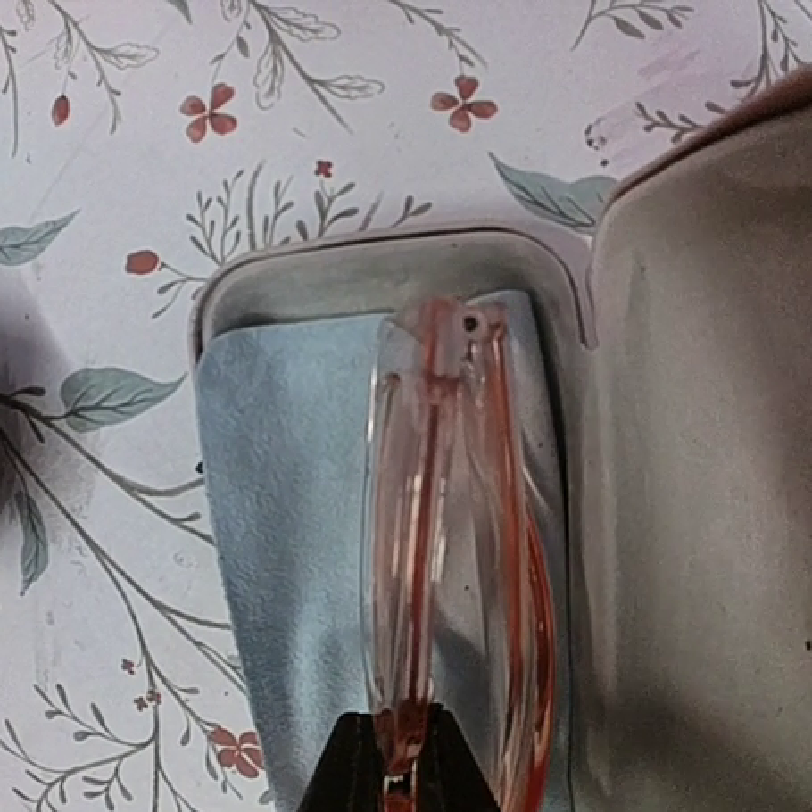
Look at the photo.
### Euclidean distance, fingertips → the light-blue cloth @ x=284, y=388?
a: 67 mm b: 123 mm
a

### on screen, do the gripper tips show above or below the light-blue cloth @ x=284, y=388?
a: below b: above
a

